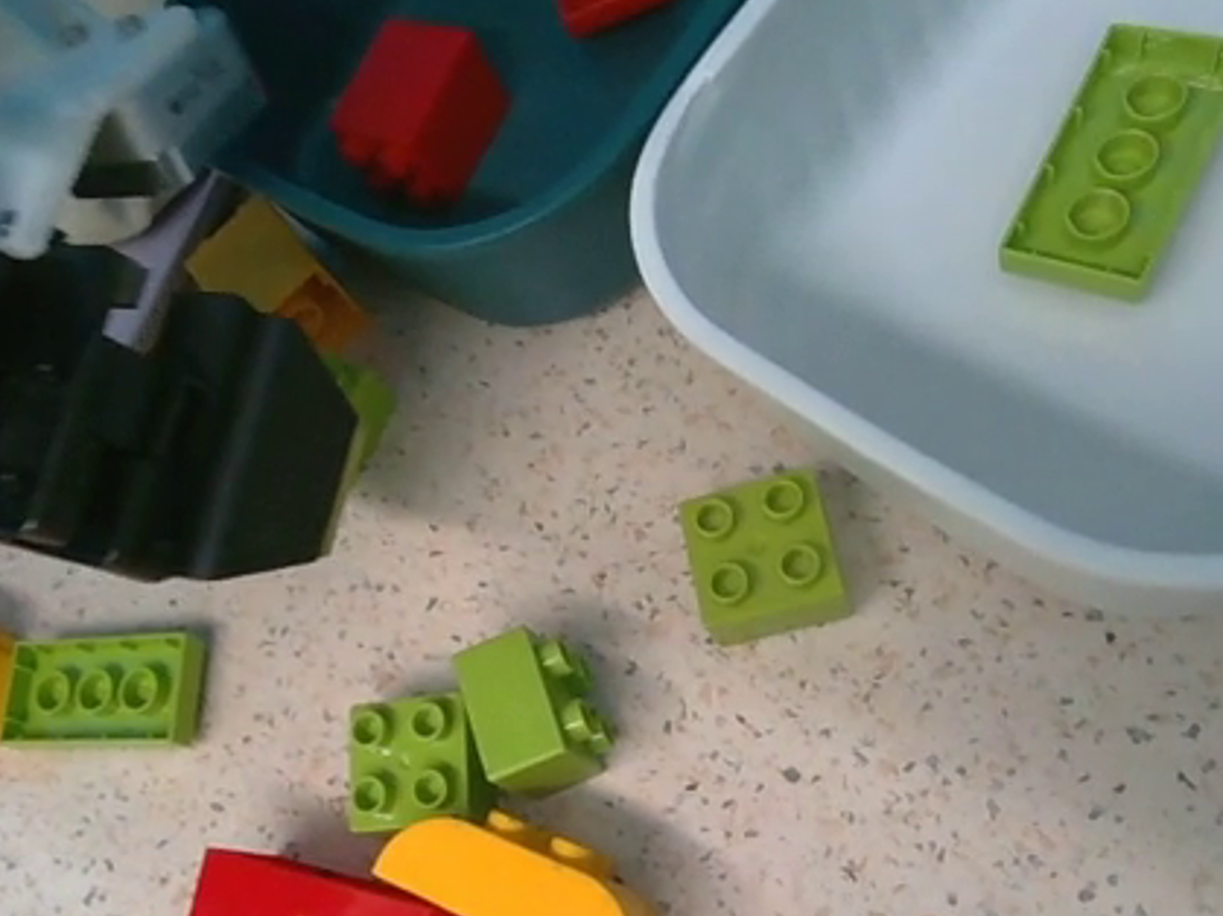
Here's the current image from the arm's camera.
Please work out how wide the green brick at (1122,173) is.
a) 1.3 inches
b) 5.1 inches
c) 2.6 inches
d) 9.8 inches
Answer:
a)
